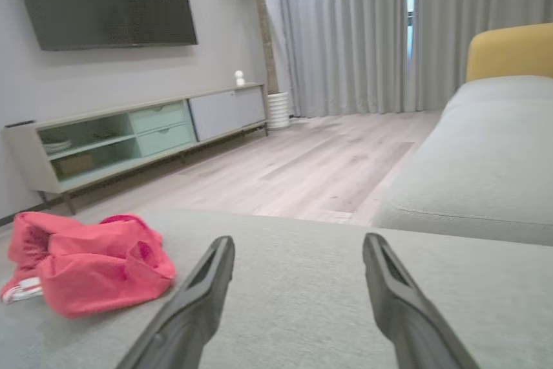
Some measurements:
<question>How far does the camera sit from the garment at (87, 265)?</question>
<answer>Roughly 30.4 centimetres.</answer>
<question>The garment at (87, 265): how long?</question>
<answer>I'd guess 18.1 centimetres.</answer>
